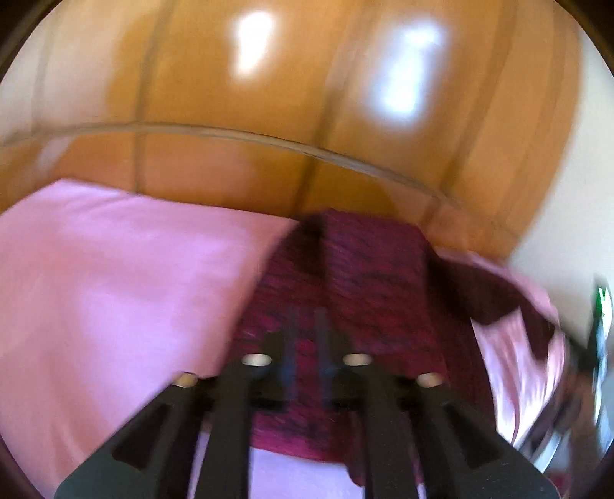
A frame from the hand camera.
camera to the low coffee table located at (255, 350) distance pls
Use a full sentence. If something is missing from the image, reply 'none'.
none

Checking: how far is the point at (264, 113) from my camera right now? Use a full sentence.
The camera sees the point at (264, 113) at a depth of 41.9 centimeters.

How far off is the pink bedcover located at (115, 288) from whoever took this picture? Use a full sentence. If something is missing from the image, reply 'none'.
The pink bedcover located at (115, 288) lies at roughly 24.8 centimeters from the camera.

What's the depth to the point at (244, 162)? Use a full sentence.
The distance from the camera to the point at (244, 162) is 47.7 centimeters.

